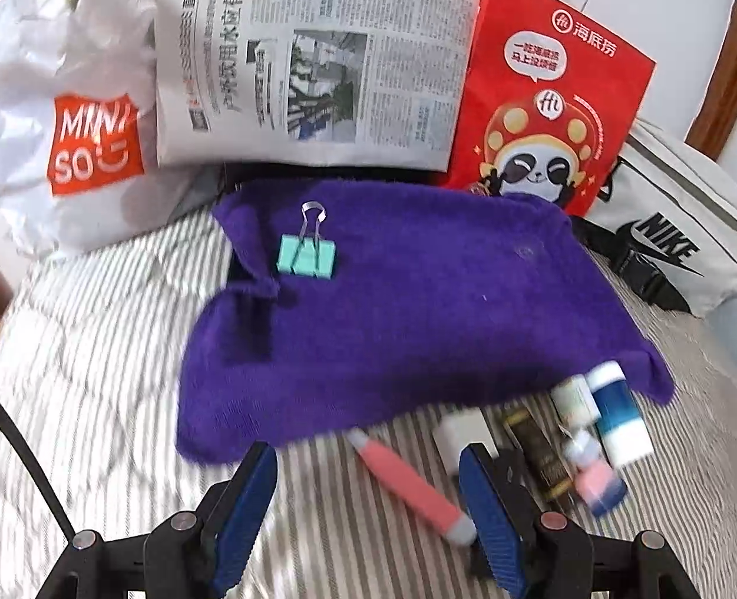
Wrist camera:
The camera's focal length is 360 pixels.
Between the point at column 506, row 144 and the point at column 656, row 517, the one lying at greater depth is the point at column 506, row 144.
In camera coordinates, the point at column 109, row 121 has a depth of 0.19 metres.
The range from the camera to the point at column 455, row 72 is 0.28 metres.
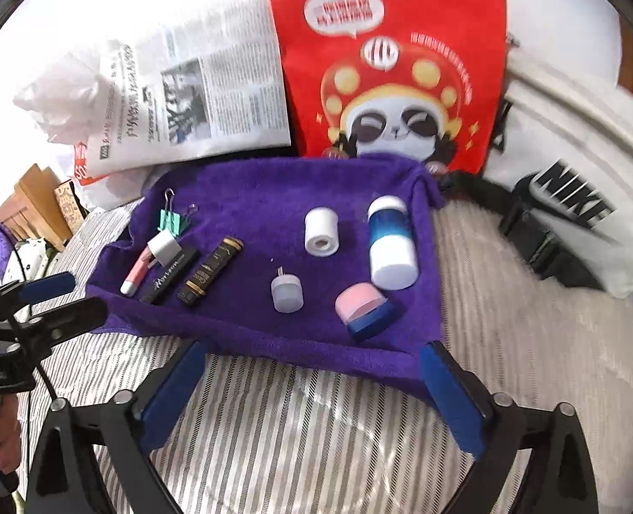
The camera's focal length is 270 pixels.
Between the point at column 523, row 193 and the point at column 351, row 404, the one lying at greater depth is the point at column 523, row 193.
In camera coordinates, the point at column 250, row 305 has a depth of 0.21 metres.
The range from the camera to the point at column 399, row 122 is 0.24 metres.
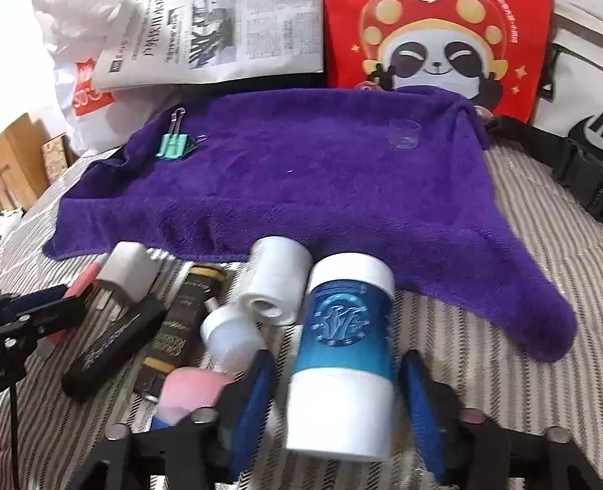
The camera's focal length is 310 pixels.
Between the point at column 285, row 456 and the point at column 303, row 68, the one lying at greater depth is the point at column 303, row 68.
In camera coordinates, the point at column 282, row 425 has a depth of 0.10 metres.
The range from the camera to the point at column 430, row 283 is 0.13 metres.
